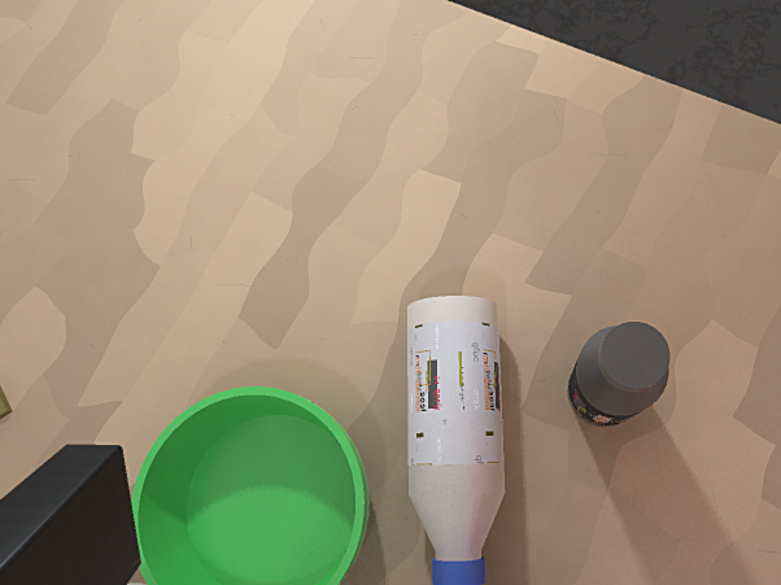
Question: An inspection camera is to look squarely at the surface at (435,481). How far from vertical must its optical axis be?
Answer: 20 deg

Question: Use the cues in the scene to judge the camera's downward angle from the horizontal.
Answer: 71 deg

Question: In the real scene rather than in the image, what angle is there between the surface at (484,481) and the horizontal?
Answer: 40 deg

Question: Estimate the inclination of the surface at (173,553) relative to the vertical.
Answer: 14 deg

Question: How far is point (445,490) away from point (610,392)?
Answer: 4.3 inches

